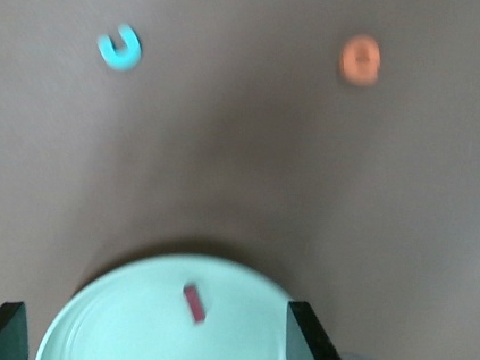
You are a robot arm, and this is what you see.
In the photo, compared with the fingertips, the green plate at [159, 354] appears lower.
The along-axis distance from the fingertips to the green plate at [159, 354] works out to 0.142m.
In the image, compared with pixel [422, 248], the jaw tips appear lower.
